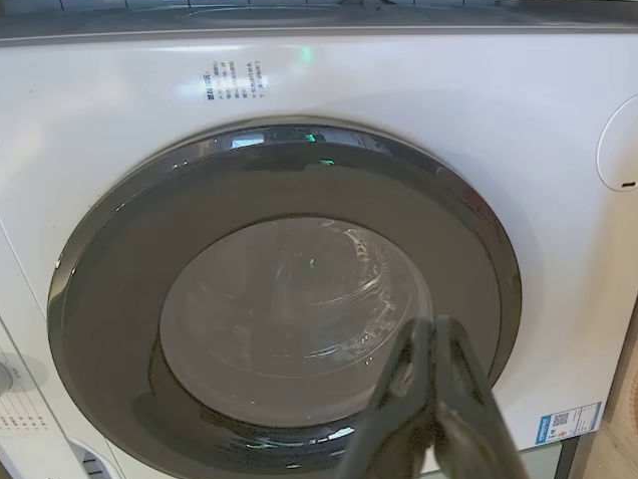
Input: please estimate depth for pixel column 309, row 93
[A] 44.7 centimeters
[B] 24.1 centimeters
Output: [A] 44.7 centimeters
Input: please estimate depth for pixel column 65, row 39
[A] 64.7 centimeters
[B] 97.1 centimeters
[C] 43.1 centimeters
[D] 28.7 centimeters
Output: [C] 43.1 centimeters
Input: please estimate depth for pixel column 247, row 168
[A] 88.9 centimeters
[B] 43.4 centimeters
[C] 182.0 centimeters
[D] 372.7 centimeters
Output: [B] 43.4 centimeters
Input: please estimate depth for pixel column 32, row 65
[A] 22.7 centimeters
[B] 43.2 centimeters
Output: [B] 43.2 centimeters
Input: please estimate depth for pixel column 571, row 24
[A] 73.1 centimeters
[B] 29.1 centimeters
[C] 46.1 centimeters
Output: [C] 46.1 centimeters
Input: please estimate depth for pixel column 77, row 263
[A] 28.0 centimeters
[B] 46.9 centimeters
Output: [B] 46.9 centimeters
